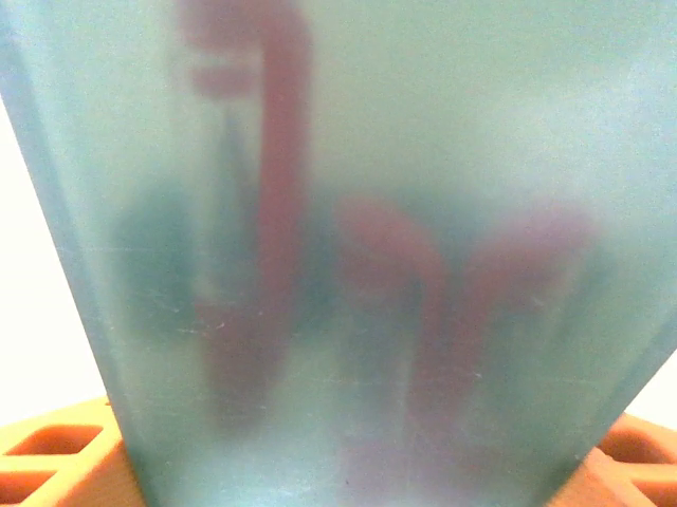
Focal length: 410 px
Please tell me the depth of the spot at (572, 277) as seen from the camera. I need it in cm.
5 centimeters
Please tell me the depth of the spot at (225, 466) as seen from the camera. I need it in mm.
63 millimeters
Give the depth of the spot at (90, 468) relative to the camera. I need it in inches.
2 inches
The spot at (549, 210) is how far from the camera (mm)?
45 millimeters
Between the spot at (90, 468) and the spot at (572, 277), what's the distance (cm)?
7 centimeters
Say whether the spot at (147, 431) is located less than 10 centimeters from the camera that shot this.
yep
